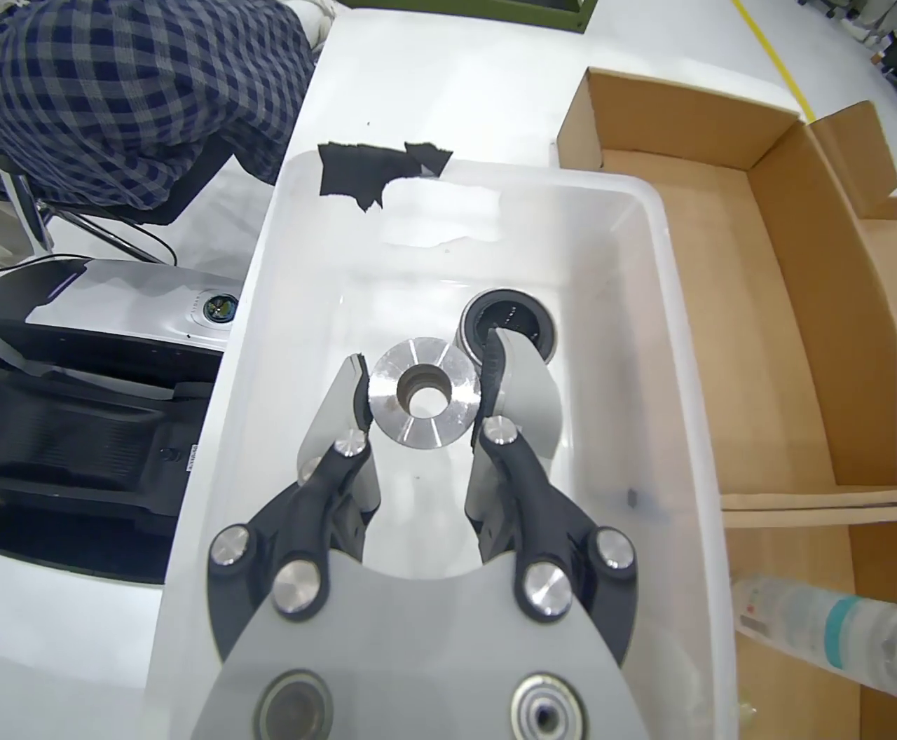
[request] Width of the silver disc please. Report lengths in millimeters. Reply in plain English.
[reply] The breadth of the silver disc is about 36 mm.
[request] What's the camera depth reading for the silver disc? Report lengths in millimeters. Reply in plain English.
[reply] The scene depth at the silver disc is 109 mm.
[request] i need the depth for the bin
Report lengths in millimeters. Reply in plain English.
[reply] The bin is at a depth of 164 mm.
